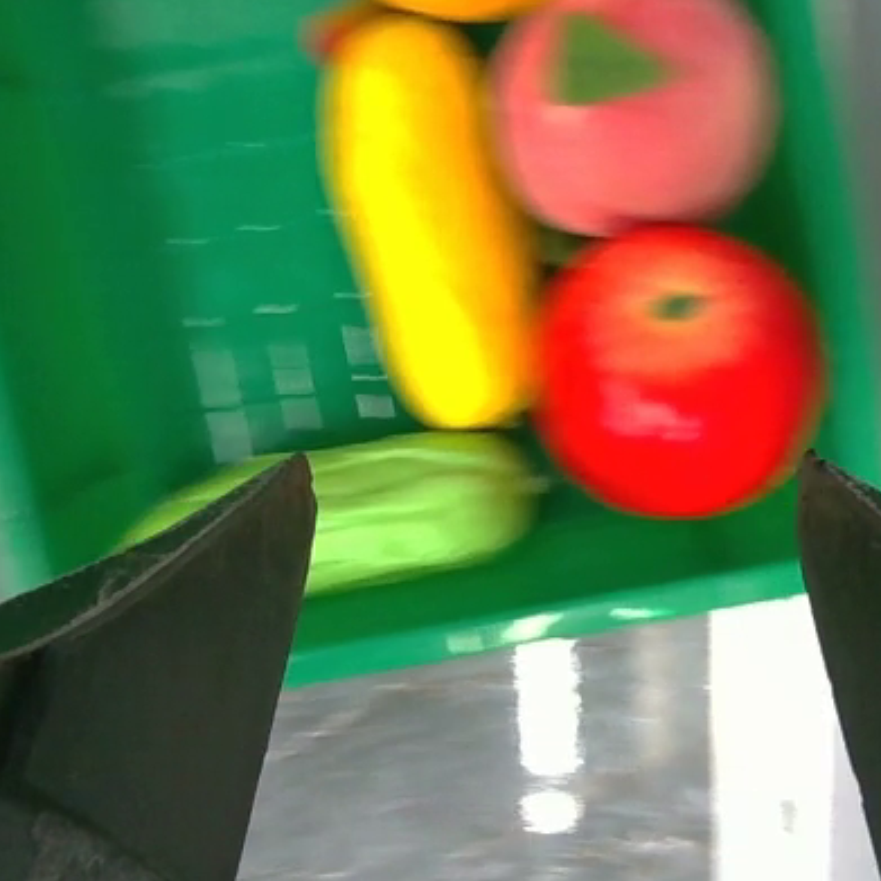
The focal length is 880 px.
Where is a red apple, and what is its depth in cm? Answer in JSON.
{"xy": [674, 370], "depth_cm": 21.6}
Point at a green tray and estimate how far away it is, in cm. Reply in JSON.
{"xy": [28, 269], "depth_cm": 25.4}
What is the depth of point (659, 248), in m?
0.229
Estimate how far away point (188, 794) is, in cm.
10.0
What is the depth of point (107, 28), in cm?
28.3
